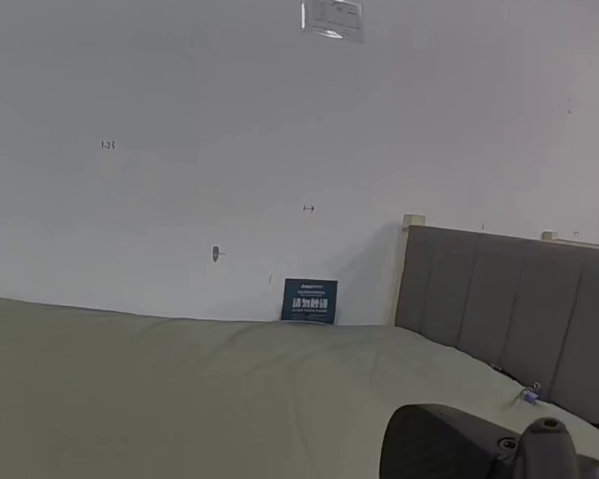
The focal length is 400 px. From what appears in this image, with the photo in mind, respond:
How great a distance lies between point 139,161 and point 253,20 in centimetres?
56.1

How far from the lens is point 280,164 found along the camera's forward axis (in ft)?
3.872

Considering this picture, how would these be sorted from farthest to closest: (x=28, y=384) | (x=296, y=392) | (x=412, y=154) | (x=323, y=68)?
1. (x=412, y=154)
2. (x=323, y=68)
3. (x=296, y=392)
4. (x=28, y=384)

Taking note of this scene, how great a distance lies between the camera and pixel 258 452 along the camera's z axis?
1.614 feet

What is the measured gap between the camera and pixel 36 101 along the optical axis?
2.956 ft

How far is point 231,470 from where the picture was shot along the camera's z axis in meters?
0.443

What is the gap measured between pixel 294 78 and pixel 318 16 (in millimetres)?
240

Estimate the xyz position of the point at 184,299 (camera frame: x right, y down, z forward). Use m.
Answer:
(-0.324, 0.175, 1.117)

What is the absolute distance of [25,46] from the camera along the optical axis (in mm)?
865

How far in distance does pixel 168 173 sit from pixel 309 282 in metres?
0.534

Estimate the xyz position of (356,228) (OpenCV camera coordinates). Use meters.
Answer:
(0.183, -0.033, 1.291)

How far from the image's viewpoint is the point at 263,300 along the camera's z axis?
120.3 centimetres

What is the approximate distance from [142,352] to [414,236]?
33.42 inches

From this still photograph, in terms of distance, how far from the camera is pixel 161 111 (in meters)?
1.039

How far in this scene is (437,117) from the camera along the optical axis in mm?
1376

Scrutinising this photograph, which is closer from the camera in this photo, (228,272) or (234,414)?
(234,414)

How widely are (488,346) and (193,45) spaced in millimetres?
1094

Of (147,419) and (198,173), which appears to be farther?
(198,173)

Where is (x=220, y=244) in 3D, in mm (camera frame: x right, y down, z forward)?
(-224, 14, 1139)

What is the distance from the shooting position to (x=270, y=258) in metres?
1.197

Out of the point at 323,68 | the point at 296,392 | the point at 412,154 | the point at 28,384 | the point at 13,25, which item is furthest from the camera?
the point at 412,154

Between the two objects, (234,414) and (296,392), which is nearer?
(234,414)

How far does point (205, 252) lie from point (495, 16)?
1542 millimetres
